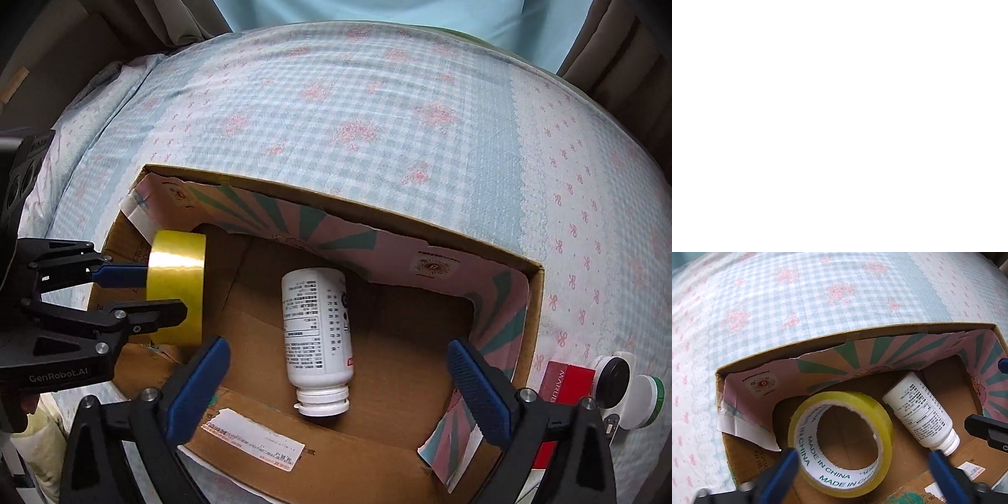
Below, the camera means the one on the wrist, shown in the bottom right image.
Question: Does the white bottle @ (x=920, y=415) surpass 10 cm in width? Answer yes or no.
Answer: no

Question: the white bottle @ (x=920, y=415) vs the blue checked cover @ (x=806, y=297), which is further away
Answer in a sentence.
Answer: The blue checked cover is farther.

